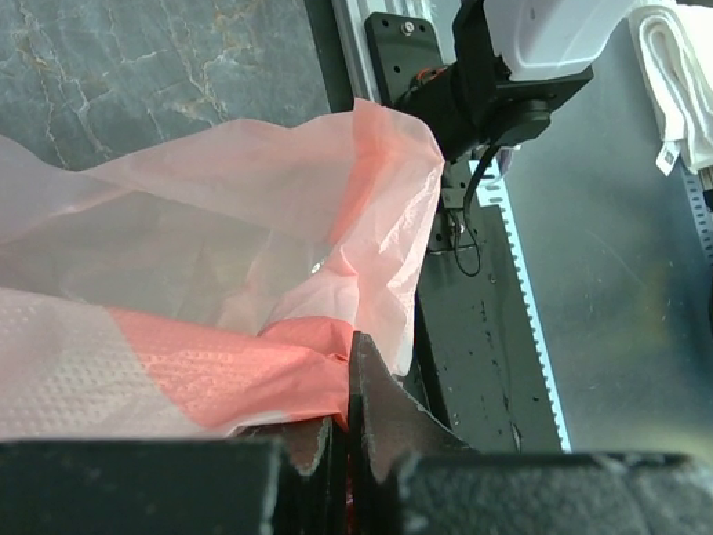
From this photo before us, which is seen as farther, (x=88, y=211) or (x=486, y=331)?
(x=486, y=331)

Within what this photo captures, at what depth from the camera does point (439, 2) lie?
49.4 cm

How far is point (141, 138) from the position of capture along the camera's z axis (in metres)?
0.325

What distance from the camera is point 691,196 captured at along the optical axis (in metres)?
0.681

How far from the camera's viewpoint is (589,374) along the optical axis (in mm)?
505

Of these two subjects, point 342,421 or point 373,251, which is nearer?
point 342,421

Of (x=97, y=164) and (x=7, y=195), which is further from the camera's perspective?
(x=97, y=164)

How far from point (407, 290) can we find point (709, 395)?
2.012ft

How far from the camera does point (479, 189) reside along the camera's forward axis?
1.552 feet

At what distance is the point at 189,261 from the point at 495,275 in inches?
10.35

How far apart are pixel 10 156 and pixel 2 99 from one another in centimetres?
3.4

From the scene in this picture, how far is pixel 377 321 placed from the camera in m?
0.153

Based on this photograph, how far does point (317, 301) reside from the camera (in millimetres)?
144

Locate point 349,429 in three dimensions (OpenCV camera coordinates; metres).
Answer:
(-0.001, 0.026, 0.087)

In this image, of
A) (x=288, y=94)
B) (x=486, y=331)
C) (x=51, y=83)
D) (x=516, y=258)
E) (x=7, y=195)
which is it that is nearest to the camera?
(x=7, y=195)

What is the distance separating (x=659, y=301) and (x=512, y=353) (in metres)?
0.254

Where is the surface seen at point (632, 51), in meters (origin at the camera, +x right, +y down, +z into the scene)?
(0.342, -0.268, 0.671)

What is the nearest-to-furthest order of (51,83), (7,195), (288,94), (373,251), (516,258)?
(373,251), (7,195), (51,83), (288,94), (516,258)

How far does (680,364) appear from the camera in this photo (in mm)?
593

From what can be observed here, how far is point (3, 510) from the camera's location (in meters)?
0.031

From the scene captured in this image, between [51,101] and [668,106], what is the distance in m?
0.652

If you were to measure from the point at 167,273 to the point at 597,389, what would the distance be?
1.337 ft

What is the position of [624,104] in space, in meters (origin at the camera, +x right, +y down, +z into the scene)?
(0.315, -0.193, 0.637)
